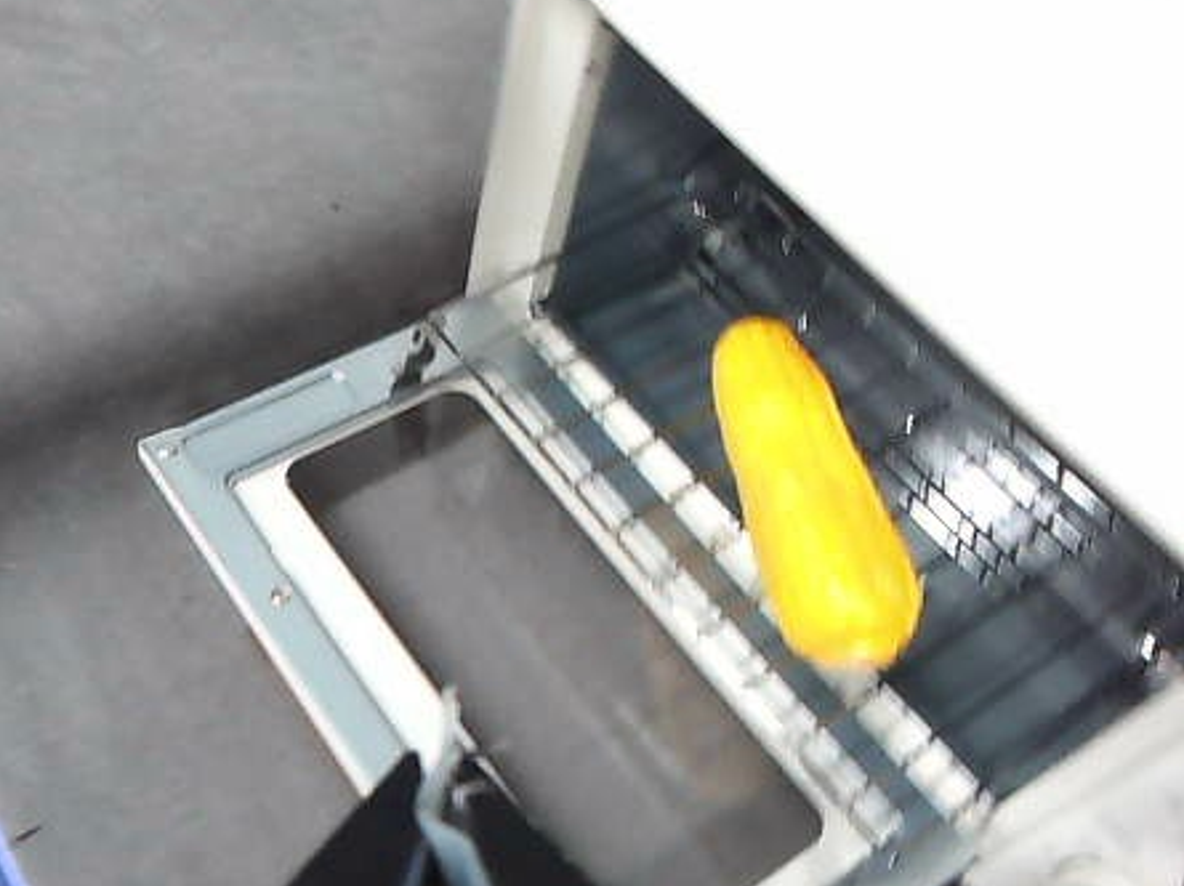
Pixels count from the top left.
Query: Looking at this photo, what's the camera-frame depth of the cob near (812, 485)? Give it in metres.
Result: 0.38 metres
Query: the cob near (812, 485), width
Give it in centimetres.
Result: 4 centimetres
